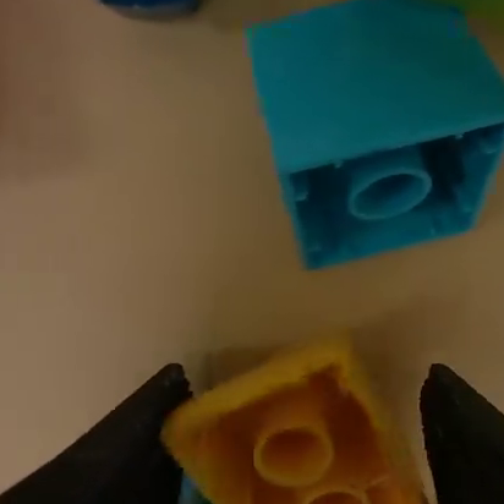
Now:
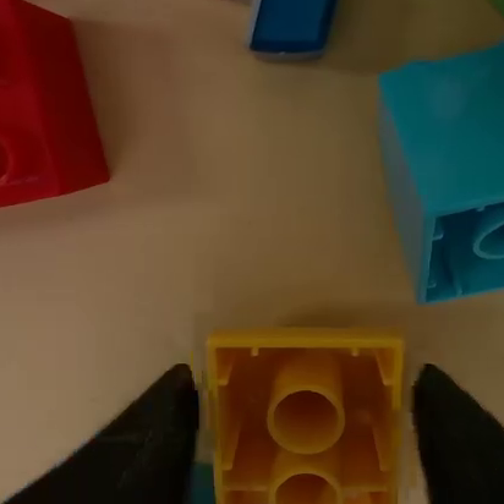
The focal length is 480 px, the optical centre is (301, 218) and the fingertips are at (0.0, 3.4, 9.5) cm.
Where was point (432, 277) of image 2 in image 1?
[312, 240]
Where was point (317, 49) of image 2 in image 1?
[179, 1]
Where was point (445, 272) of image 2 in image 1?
[332, 237]
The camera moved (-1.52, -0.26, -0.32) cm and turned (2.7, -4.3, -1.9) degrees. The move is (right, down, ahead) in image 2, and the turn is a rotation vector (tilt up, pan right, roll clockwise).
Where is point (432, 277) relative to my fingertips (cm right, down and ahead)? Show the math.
In image 1: (312, 240)
Lens distortion: small
Corrected for the turn = (312, 240) rotated by (-2.7, 4.3, 1.9) degrees = (347, 264)
Disparity in x = 347 - 432 = -85 px
Pixels from centre = 347 - 301 = 46 px
Depth = (focal length · move right - pixels from centre · move ahead) / disparity = (480 · (-1.52) - 46 · (-0.32)) / (-85) = (-729.6 - (-14.72)) / (-85) = -714.88 / (-85) = 8.4 cm
Right of the camera = (x - centre x) · depth / focal length = (432 - 301) · 8.4 / 480 = 2.3 cm
Down from the camera = (y - centre y) · depth / focal length = (277 - 218) · 8.4 / 480 = 1.0 cm
From the fingertips = (right, down, depth) - fingertips = (2.3, 1.0, 8.4) - (0.0, 3.4, 9.5) = (2.3, -2.4, -1.1) cm
Would closing now pinch that exact spot? no
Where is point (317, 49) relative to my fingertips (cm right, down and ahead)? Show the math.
In image 1: (179, 1)
Lens distortion: small
Corrected for the turn = (179, 1) rotated by (-2.7, 4.3, 1.9) degrees = (225, 28)
Disparity in x = 225 - 317 = -92 px
Pixels from centre = 225 - 301 = -76 px
Depth = (focal length · move right - pixels from centre · move ahead) / disparity = (480 · (-1.52) - (-76) · (-0.32)) / (-92) = (-729.6 - 24.32) / (-92) = -753.92 / (-92) = 8.2 cm
Right of the camera = (x - centre x) · depth / focal length = (317 - 301) · 8.2 / 480 = 0.3 cm
Down from the camera = (y - centre y) · depth / focal length = (49 - 218) · 8.2 / 480 = -2.9 cm
From the fingertips = (right, down, depth) - fingertips = (0.3, -2.9, 8.2) - (0.0, 3.4, 9.5) = (0.3, -6.3, -1.3) cm
Would closing now pinch that exact spot? no
